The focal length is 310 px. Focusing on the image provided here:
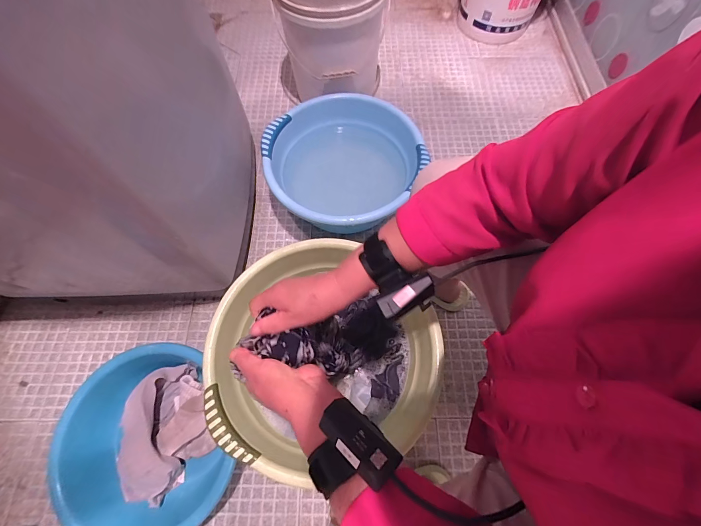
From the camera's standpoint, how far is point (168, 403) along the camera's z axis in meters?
0.667

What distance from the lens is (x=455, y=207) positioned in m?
0.321

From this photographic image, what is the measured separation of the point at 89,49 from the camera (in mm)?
662

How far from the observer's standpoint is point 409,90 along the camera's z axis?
1.075m

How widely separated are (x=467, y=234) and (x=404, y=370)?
42.8cm

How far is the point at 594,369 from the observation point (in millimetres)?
182

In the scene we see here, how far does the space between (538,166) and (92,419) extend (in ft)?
2.766

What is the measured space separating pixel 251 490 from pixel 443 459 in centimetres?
41.1

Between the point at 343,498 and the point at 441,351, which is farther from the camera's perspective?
the point at 441,351

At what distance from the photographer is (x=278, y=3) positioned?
749mm

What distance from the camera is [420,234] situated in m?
0.333

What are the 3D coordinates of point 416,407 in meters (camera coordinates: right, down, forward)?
(0.119, 0.259, 0.558)

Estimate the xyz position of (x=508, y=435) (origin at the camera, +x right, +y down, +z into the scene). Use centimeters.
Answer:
(11.3, 12.3, 22.2)

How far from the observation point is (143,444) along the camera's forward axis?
0.582 metres

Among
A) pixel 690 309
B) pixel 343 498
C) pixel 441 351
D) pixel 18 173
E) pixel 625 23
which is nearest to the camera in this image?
pixel 690 309

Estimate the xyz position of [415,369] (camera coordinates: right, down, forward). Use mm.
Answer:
(129, 210, 615)

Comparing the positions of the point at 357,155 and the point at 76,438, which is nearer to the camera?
the point at 76,438

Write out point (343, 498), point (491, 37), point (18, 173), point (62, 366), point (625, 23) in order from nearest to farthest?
point (343, 498) → point (18, 173) → point (62, 366) → point (625, 23) → point (491, 37)

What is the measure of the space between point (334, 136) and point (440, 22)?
28.24 inches

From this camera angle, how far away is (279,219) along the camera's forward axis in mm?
890

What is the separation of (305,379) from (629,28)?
1.268 m

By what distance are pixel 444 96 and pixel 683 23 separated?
56.8cm

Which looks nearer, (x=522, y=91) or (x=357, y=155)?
(x=357, y=155)
